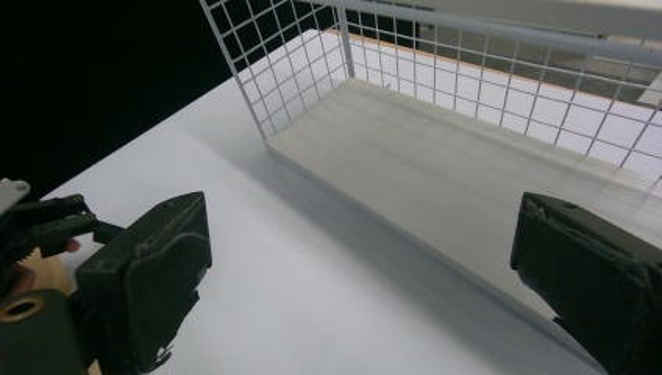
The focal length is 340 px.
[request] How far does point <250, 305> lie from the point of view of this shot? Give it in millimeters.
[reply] About 283 mm
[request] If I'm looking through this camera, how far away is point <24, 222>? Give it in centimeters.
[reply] About 27.6 cm
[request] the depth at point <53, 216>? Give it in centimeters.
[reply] About 29.1 cm
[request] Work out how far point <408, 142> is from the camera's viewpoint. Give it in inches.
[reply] About 13.6 in
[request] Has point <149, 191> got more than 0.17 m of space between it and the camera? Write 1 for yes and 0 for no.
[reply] 1
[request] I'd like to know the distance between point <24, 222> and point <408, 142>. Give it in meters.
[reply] About 0.345 m
